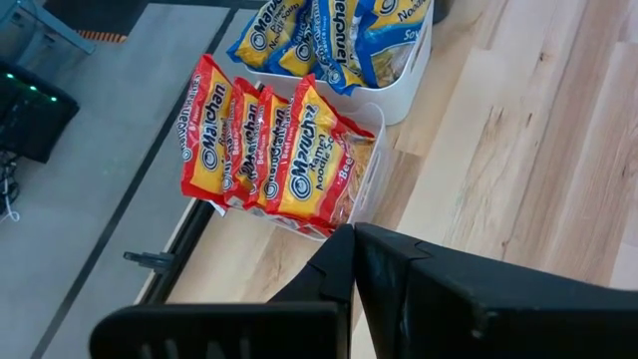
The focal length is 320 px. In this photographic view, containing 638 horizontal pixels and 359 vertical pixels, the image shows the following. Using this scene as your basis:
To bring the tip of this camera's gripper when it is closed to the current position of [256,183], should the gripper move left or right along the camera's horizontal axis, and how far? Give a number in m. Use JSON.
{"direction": "left", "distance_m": 0.067}

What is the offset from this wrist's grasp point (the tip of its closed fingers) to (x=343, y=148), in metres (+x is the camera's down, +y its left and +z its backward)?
(-0.053, -0.011, -0.208)

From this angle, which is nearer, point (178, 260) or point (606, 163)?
point (606, 163)

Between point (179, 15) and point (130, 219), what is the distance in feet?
4.562

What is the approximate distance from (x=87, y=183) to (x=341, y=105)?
2043 mm

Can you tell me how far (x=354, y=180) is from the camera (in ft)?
1.063

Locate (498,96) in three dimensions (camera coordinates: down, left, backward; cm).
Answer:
(-9.4, -19.2, -34.8)

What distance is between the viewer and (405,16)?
0.938 ft

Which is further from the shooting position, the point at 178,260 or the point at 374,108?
the point at 178,260

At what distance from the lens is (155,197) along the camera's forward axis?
1615mm

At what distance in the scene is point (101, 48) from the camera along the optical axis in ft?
7.670

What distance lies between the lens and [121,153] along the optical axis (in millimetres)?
1834

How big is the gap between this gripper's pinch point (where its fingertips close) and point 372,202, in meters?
0.246

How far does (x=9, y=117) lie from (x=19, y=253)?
0.801m

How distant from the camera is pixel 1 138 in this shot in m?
1.871

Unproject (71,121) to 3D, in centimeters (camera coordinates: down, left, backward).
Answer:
(-41.2, 167.8, -213.3)

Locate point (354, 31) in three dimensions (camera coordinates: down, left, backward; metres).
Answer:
(-0.134, -0.028, -0.285)

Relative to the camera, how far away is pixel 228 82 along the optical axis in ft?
1.091

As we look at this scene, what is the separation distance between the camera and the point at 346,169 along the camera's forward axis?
31.9 cm

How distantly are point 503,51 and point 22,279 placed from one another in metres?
2.417

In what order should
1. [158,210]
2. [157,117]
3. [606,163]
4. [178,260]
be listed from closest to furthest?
[606,163] → [178,260] → [158,210] → [157,117]

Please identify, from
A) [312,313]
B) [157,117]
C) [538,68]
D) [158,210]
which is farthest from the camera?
[157,117]

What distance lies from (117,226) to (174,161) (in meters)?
0.448

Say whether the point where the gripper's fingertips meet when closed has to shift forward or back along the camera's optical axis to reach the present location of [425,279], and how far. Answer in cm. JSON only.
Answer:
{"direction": "back", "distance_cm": 5.2}

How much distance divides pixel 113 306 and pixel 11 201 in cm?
126.5

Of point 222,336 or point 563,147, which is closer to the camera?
point 222,336

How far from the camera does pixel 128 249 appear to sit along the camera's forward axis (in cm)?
156.0
